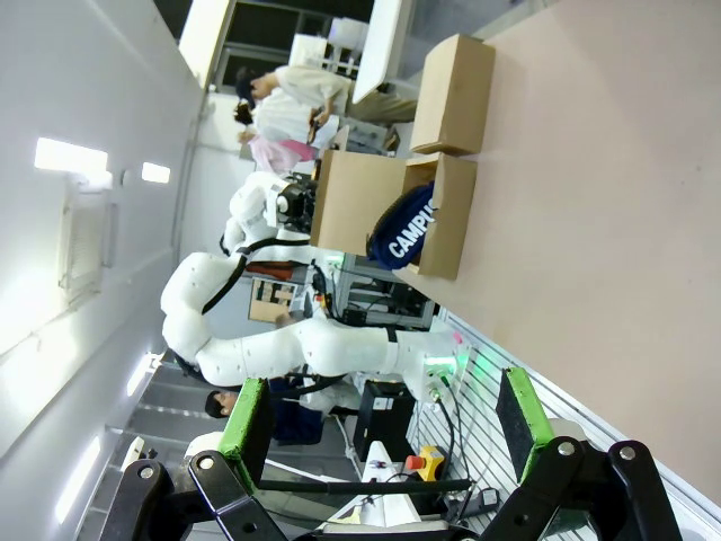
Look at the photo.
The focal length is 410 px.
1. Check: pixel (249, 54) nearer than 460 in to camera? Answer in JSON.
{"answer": true}
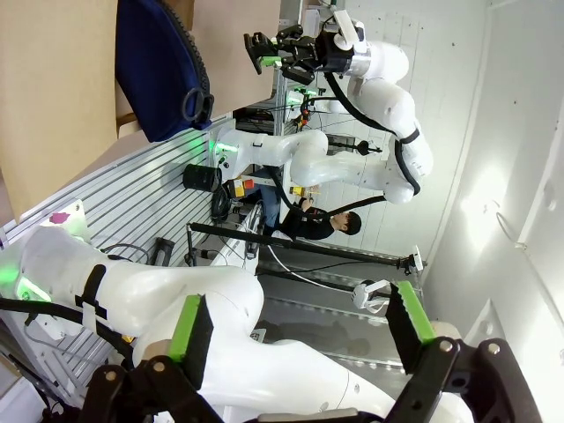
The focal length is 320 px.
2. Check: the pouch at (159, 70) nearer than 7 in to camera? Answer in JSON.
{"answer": false}
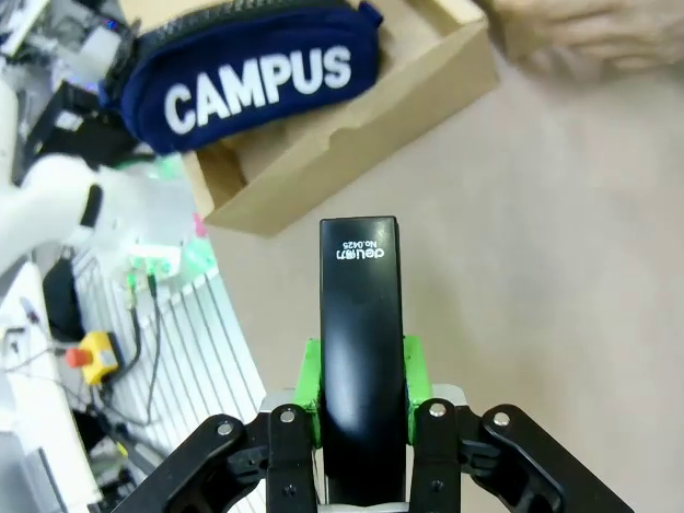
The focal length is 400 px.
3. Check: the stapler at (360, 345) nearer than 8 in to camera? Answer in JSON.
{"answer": true}
